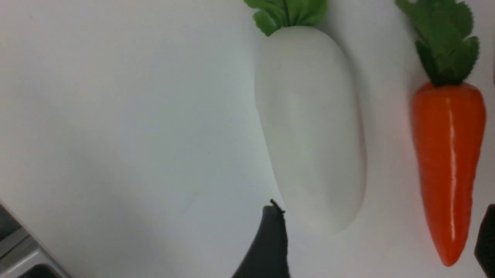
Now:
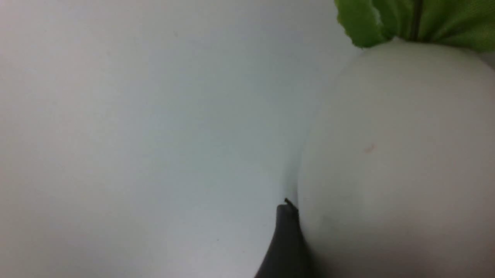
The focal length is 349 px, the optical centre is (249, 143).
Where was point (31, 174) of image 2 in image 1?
[88, 112]
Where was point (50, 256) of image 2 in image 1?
[93, 172]
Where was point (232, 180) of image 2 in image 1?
[213, 110]
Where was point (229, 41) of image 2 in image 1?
[211, 32]
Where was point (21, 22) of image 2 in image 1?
[96, 18]
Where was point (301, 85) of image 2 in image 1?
[247, 55]
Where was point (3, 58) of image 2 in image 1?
[81, 38]
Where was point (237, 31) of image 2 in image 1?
[215, 27]
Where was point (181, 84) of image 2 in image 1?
[185, 54]
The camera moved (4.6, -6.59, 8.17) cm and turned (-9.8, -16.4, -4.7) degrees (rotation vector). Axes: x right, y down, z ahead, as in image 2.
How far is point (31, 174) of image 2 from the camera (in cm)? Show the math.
In image 1: (88, 112)
Lens distortion: small
With the camera's turn undone = (88, 112) rotated by (9.8, 16.4, 4.7) degrees = (200, 47)
Shift in x = 200 - 31 = 169 px
Pixels from centre = 200 - 249 = -49 px
Depth = (focal length * move right - pixels from centre * move ahead) / shift = (349 * 4.6 - (-49) * 8.17) / 169 = (1605.4 - (-400.33)) / 169 = 2005.73 / 169 = 11.9 cm
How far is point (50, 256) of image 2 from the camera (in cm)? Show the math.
In image 1: (93, 172)
Lens distortion: small
With the camera's turn undone = (93, 172) rotated by (9.8, 16.4, 4.7) degrees = (202, 104)
Shift in x = 202 - 50 = 152 px
Pixels from centre = 202 - 249 = -47 px
Depth = (focal length * move right - pixels from centre * move ahead) / shift = (349 * 4.6 - (-47) * 8.17) / 152 = (1605.4 - (-383.99)) / 152 = 1989.39 / 152 = 13.1 cm
